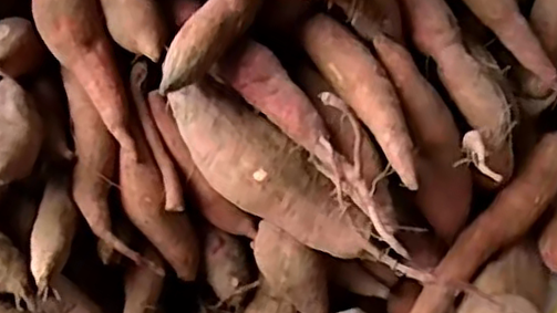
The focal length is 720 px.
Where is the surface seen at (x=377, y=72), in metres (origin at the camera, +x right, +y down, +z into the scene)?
(0.057, -0.049, 0.421)

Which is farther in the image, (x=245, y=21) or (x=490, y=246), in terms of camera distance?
(x=490, y=246)

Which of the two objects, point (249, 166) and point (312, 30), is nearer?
point (249, 166)

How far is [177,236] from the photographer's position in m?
0.429

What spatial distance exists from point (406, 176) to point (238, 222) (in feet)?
0.352

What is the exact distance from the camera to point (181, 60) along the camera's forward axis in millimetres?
377

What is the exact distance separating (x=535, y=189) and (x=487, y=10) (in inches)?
4.74

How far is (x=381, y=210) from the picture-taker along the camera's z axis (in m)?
0.386

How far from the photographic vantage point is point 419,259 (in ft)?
1.562

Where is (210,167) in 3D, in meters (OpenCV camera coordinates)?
(-0.038, 0.006, 0.402)

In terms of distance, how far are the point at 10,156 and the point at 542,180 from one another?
0.326 metres

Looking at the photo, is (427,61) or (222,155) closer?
(222,155)

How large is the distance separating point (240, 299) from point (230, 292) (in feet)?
0.033

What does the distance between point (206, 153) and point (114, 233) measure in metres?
0.071

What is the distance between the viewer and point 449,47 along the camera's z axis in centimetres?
45.3

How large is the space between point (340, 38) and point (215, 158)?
0.354ft

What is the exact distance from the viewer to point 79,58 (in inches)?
16.22

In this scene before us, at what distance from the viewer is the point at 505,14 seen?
1.571ft

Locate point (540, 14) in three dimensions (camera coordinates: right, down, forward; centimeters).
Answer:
(19.0, -10.3, 53.1)

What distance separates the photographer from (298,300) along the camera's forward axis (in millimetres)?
436

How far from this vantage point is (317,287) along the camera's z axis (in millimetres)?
436
